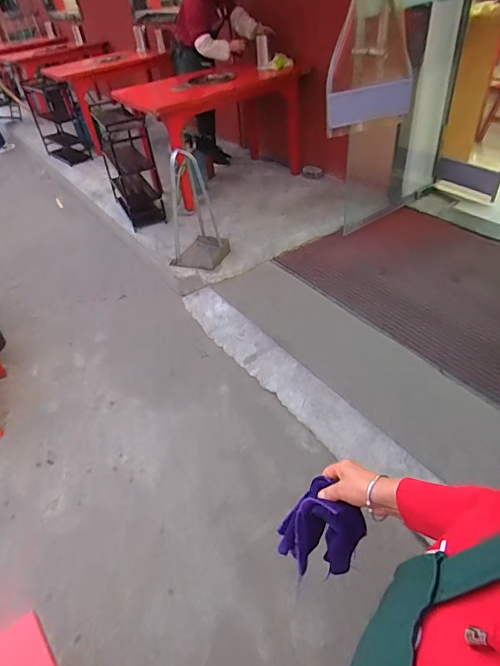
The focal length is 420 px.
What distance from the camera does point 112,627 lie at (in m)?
1.197

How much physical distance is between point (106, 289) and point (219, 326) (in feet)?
2.505

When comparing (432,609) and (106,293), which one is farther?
(106,293)

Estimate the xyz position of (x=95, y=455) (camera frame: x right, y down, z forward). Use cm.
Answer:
(-60.3, 47.8, 162.5)

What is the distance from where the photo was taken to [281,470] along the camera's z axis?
60.61 inches

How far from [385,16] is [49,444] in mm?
2188

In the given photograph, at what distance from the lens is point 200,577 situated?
1.292 m

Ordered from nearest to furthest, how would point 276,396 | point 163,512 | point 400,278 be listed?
point 163,512, point 276,396, point 400,278

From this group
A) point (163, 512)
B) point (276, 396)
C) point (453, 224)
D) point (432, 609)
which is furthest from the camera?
point (453, 224)

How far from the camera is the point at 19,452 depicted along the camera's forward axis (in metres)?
1.663

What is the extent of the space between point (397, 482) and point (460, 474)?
0.999 metres

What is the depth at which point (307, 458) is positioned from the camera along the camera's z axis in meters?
1.557

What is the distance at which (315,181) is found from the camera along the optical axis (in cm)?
272.5

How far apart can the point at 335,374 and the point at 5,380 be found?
5.007 ft

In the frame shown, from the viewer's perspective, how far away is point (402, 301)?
199.2 cm

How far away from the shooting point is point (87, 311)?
224.7 centimetres

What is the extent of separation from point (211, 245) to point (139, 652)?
1.826m

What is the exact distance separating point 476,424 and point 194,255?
1546 mm

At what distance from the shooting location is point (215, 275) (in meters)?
2.250

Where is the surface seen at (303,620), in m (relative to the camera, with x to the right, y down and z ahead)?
(0.154, 0.826, 1.196)

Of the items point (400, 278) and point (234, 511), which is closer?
point (234, 511)

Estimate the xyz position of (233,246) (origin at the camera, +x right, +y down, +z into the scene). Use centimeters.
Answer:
(-9.2, -49.0, 235.4)

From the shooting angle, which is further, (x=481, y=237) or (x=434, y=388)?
(x=481, y=237)
